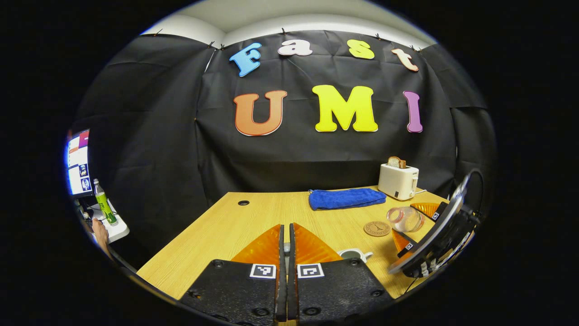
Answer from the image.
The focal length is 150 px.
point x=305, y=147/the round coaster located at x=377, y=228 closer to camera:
the round coaster located at x=377, y=228
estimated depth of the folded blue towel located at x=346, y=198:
56 cm
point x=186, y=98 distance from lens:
63 cm
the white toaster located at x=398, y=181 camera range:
51 cm
